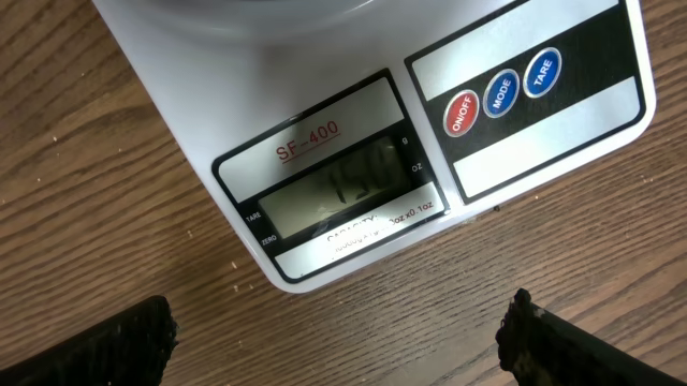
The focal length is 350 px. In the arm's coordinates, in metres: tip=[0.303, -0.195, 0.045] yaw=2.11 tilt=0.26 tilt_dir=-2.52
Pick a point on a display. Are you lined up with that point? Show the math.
Display: pixel (366, 173)
Spot straight below the gripper: (345, 263)
Gap right in the image ≈ 0.007 m
Gap up in the image ≈ 0.035 m
Image right, in the arm's axes = (cos(yaw), sin(yaw)) = (cos(2.11), sin(2.11)) = (-0.513, 0.858)
Image up, in the arm's axes = (-sin(yaw), cos(yaw)) = (-0.858, -0.513)
Move = gap right × image right + gap up × image up = 0.007 × (-0.513, 0.858) + 0.035 × (-0.858, -0.513) = (-0.034, -0.012) m
New position = tip + move = (0.303, -0.195) + (-0.034, -0.012) = (0.269, -0.207) m
Length of the move = √((-0.034)² + (-0.012)²) = 0.036 m
Lined up (within 0.02 m)? 0.036 ≥ 0.02, so no
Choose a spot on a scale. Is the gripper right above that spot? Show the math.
Scale: pixel (370, 116)
Spot straight below the gripper: (345, 263)
Gap right in the image ≈ 0.008 m
Gap up in the image ≈ 0.055 m
Image right, in the arm's axes = (cos(yaw), sin(yaw)) = (cos(2.11), sin(2.11)) = (-0.513, 0.858)
Image up, in the arm's axes = (-sin(yaw), cos(yaw)) = (-0.858, -0.513)
Move = gap right × image right + gap up × image up = 0.008 × (-0.513, 0.858) + 0.055 × (-0.858, -0.513) = (-0.051, -0.021) m
New position = tip + move = (0.303, -0.195) + (-0.051, -0.021) = (0.252, -0.216) m
Length of the move = √((-0.051)² + (-0.021)²) = 0.055 m
Lined up (within 0.02 m)? 0.055 ≥ 0.02, so no
